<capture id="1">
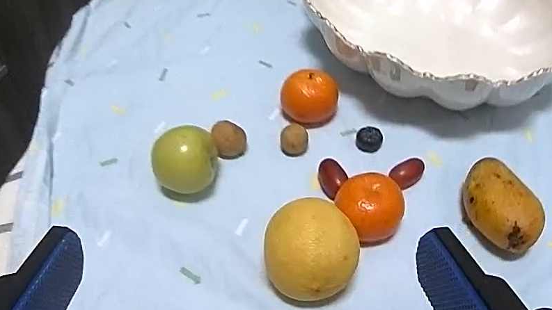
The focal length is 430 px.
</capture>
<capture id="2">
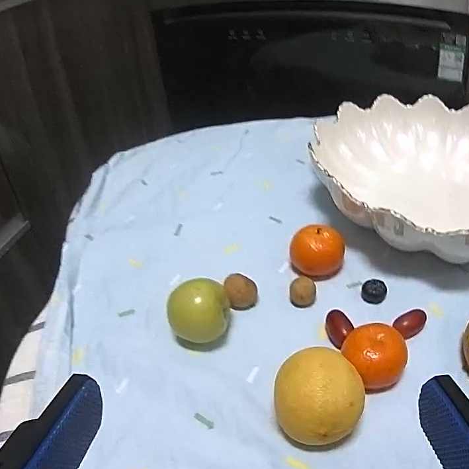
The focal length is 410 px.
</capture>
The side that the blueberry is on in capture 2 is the right.
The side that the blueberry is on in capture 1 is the right.
